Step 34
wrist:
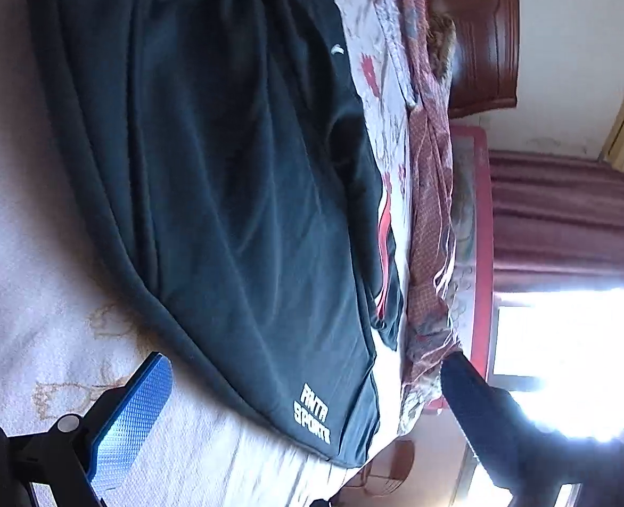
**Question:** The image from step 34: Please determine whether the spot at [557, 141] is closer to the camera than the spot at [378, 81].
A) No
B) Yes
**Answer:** A)

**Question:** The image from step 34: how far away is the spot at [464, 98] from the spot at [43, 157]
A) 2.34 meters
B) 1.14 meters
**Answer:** A)

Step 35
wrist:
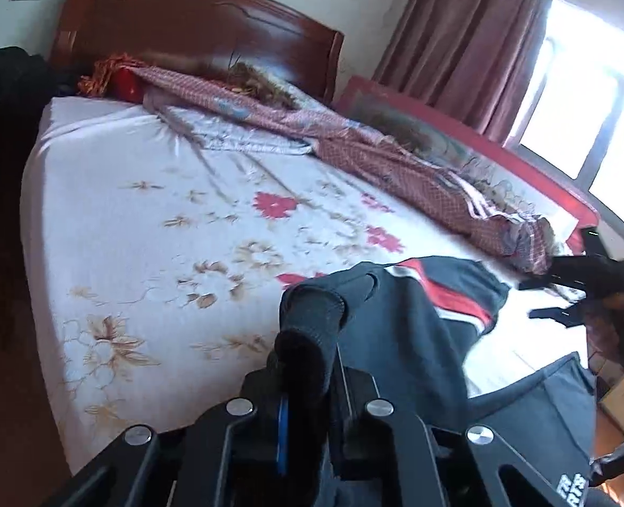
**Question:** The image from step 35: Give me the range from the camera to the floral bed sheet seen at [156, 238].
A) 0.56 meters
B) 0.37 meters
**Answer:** B)

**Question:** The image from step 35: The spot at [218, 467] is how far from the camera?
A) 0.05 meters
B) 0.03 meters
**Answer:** A)

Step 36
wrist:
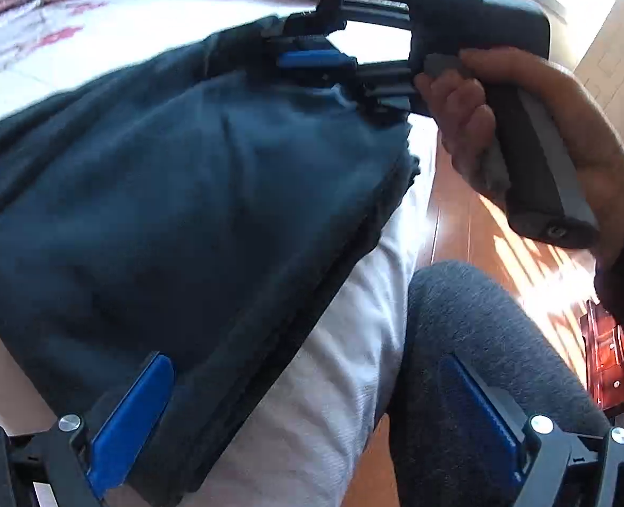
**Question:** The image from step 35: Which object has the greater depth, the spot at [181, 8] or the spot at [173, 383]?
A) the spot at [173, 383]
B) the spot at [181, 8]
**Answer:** B)

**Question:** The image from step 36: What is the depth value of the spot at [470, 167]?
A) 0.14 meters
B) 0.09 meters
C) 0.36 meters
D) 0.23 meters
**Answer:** A)

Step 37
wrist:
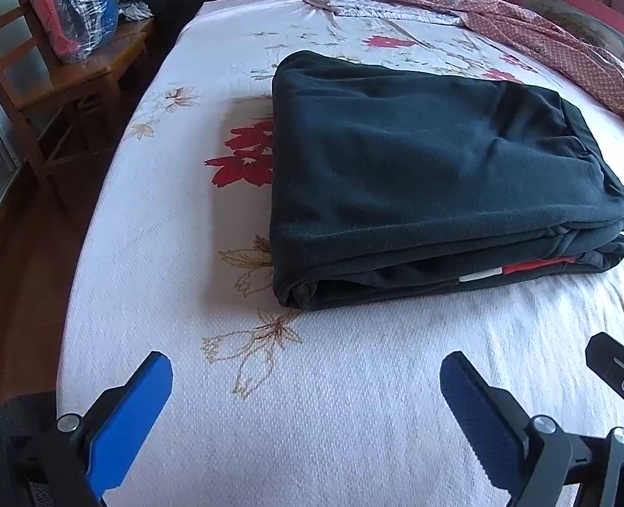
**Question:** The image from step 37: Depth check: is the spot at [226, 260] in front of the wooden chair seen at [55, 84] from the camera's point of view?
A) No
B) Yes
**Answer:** B)

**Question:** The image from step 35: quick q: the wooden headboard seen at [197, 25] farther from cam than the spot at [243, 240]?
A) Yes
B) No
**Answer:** A)

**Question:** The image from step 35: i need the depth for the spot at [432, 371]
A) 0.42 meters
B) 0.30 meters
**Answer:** B)

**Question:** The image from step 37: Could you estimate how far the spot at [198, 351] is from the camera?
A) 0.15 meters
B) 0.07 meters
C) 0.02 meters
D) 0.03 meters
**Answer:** A)

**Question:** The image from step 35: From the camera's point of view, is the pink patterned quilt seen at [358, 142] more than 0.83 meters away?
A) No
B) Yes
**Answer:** B)

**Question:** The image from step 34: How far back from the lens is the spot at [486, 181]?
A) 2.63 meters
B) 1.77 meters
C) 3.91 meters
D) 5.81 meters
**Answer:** B)

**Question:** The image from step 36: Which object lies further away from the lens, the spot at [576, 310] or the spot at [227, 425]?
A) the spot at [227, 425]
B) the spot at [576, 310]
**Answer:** B)

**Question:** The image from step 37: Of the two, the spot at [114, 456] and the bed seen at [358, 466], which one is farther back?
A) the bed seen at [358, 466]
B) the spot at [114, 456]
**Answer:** A)

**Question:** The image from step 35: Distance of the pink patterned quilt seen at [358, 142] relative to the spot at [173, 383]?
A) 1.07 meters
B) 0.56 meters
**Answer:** A)

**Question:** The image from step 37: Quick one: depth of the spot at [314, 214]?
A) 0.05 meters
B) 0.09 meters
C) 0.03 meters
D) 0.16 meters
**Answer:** D)

